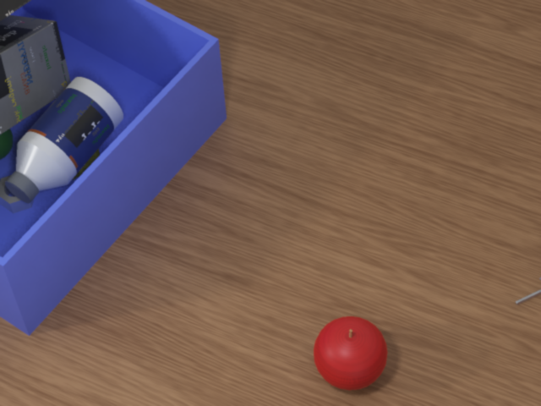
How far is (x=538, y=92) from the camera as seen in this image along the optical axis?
138.7 centimetres

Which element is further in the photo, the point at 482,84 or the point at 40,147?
the point at 482,84

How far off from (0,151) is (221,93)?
0.221 m

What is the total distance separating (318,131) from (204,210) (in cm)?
14.3

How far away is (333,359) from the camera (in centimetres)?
116.9

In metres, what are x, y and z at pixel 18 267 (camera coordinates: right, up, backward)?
(-0.215, -0.055, -1.175)

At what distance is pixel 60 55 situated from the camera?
4.440ft

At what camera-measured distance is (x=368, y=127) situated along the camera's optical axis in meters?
1.371

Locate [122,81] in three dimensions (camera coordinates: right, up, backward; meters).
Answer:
(-0.152, 0.124, -1.412)

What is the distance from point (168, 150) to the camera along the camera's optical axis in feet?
4.295

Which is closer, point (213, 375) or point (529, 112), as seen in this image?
point (213, 375)

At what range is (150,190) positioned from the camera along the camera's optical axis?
1.318m

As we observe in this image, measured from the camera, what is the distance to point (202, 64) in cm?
128.2

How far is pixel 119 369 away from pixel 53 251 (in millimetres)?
120

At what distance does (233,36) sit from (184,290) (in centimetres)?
31.0

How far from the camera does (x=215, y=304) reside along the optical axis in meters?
1.262

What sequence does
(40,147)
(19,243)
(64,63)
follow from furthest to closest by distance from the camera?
(64,63), (40,147), (19,243)
